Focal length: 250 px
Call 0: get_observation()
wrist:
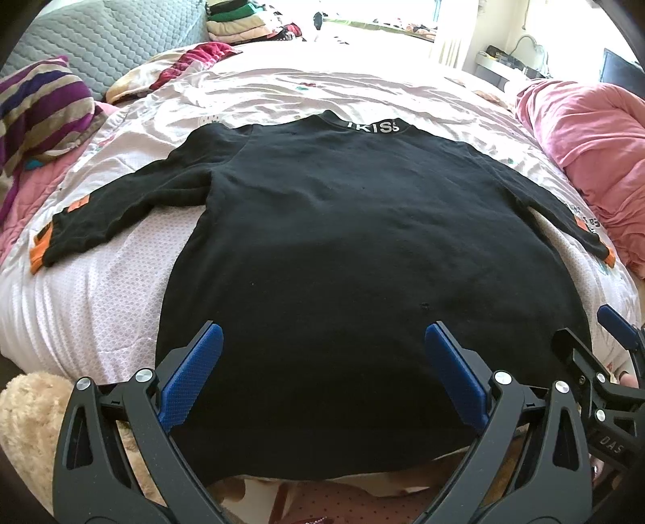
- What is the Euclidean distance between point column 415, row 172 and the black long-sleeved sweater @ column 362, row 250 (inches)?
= 6.4
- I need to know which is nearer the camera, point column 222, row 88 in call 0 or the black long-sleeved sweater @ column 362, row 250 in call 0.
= black long-sleeved sweater @ column 362, row 250 in call 0
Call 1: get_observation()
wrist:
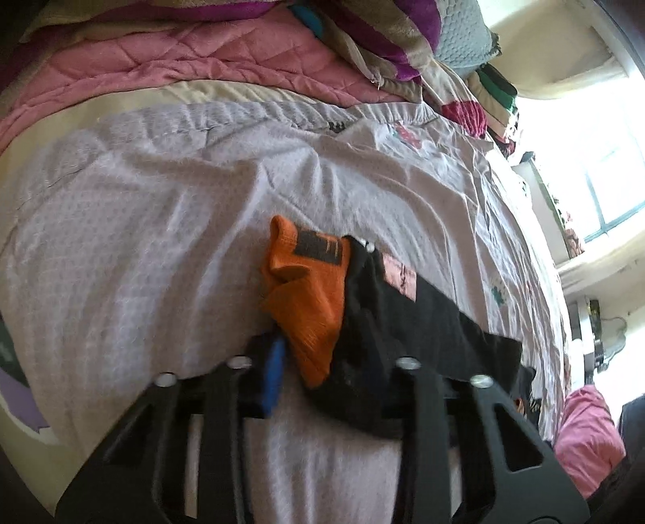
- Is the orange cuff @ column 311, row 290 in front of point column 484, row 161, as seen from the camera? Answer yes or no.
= Yes
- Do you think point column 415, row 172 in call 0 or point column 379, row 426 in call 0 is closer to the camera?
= point column 379, row 426 in call 0
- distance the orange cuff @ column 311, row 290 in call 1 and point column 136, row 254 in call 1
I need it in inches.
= 3.2
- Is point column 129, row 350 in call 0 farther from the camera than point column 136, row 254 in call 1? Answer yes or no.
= Yes
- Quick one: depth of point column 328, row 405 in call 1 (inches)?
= 4.1
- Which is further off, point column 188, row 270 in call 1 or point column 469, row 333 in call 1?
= point column 469, row 333 in call 1
